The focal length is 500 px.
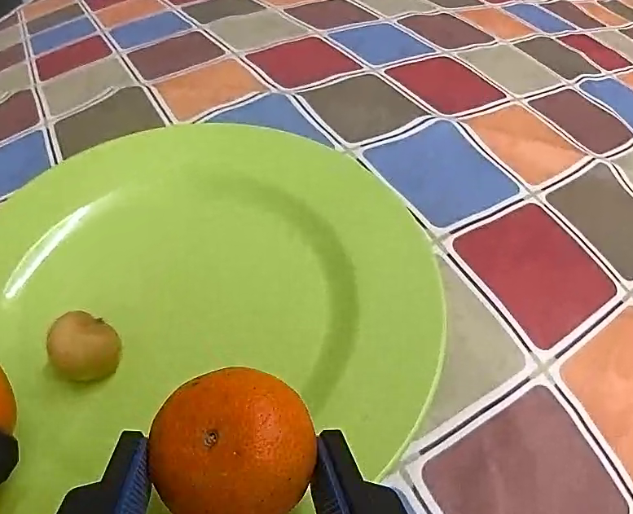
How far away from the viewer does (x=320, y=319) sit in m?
0.189

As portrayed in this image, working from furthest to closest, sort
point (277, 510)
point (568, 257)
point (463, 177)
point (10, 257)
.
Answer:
point (463, 177) > point (568, 257) > point (10, 257) > point (277, 510)

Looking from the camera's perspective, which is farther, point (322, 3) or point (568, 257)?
point (322, 3)

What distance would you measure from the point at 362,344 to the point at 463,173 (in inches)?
5.13

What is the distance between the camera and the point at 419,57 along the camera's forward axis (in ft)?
1.162

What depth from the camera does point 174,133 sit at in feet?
0.814

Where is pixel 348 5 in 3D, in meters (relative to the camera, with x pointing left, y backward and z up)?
(-0.037, -0.428, 0.235)

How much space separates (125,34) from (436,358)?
391 millimetres

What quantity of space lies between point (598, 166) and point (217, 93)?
0.247m

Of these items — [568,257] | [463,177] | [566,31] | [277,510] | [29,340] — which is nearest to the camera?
[277,510]

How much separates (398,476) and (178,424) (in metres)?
0.088

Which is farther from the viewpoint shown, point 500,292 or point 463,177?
point 463,177

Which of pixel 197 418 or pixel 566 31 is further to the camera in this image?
pixel 566 31

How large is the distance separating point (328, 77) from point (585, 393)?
0.249 m

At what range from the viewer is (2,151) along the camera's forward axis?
0.282m

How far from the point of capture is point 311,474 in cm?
10.4

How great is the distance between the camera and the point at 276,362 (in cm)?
17.7

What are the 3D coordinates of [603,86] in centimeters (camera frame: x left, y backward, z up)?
(-24.3, -35.3, 14.4)

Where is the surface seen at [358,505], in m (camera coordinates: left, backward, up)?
(-0.009, -0.084, -0.045)

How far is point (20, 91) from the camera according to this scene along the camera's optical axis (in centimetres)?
34.0

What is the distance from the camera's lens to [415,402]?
0.498 ft

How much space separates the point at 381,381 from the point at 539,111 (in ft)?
0.811

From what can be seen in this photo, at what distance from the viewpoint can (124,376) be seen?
6.74 inches
